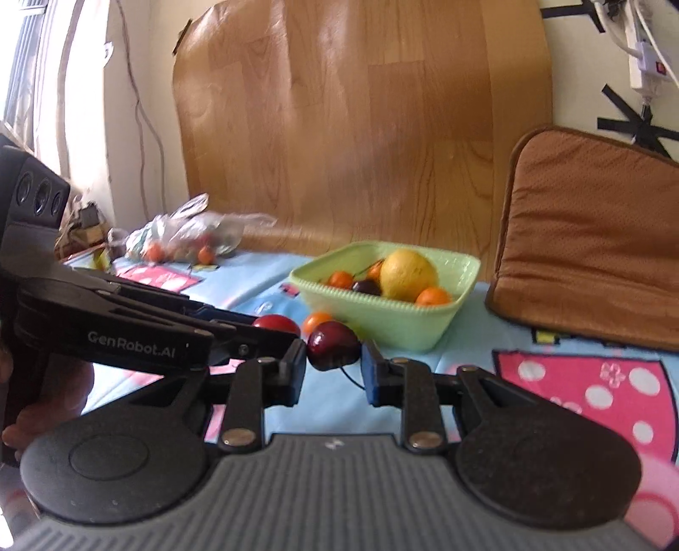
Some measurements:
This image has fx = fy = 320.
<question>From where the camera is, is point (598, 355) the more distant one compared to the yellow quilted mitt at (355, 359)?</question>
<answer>Yellow quilted mitt not visible.</answer>
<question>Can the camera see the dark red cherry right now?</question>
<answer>Yes.</answer>
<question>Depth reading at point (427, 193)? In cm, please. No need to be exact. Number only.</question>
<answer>45</answer>
